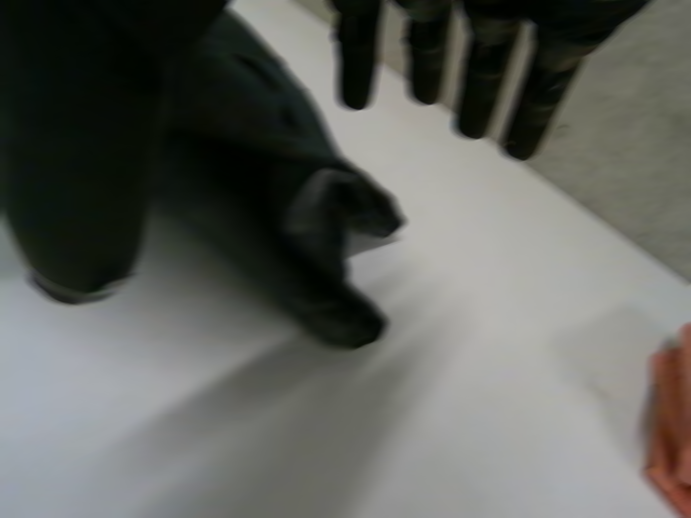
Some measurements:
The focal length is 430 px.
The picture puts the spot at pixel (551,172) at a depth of 660 mm.
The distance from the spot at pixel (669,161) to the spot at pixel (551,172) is 148 mm.
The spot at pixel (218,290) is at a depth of 257 mm.
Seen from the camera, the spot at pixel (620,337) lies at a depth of 405 mm.
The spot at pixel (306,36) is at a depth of 708 mm.
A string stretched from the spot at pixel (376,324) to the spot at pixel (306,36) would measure 605 mm.
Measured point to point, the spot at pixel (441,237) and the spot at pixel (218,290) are 226 mm apart.
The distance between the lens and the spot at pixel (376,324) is 271 mm.
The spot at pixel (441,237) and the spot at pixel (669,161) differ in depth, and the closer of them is the spot at pixel (441,237).
